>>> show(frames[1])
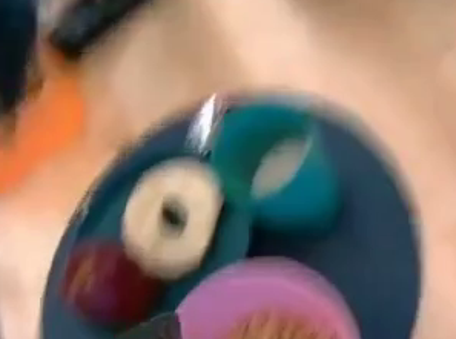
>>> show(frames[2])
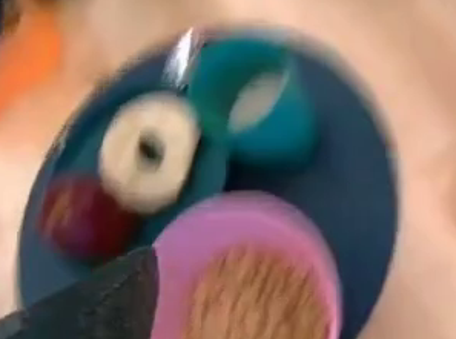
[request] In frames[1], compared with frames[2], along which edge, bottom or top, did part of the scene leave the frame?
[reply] Bottom
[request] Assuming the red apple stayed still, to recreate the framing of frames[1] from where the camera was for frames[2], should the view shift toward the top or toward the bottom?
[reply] Toward the top
